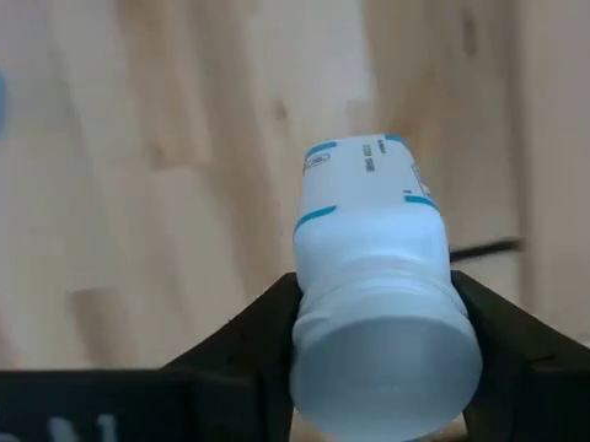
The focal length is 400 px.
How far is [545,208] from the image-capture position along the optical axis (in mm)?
176

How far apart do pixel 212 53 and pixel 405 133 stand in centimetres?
15.8

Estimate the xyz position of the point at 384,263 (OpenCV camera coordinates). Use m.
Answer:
(0.019, 0.009, 0.082)

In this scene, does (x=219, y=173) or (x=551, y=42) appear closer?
(x=551, y=42)

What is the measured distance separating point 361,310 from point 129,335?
11.99 inches

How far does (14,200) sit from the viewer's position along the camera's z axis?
1.002 ft

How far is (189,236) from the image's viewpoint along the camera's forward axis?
31.7 cm

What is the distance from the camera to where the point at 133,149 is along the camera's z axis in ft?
0.996

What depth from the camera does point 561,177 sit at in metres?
0.174

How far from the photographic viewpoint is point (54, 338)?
0.325 m

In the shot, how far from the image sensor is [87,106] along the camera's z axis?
297 millimetres

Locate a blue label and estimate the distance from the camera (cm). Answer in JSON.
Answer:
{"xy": [366, 210], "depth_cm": 8.9}

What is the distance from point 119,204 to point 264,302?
0.848 feet

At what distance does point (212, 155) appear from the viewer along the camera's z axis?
1.009 ft

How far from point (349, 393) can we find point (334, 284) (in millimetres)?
21

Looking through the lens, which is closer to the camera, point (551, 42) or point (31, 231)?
point (551, 42)

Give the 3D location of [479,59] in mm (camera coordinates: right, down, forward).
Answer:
(148, -129, 306)
